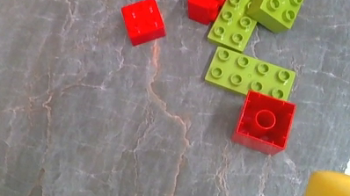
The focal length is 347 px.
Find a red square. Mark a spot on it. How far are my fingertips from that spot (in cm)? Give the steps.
Where the fingertips would meet: at (131, 185), depth ≈ 9.4 cm
Red square: at (142, 20), depth ≈ 30.0 cm
Ahead = object depth - fingertip depth = 30.0 - 9.4 = 20.6 cm
Right of the fingertips ≈ 1.2 cm
Down from the fingertips ≈ -6.7 cm
Straight-line distance = sqrt(ahead^2 + right^2 + down^2) = sqrt(20.6^2 + 1.2^2 + (-6.7)^2) = 21.7 cm
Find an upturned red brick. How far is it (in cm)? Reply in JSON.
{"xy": [264, 121], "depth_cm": 23.8}
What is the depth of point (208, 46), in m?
0.300
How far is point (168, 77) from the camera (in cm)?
29.6
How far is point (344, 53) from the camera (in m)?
0.276
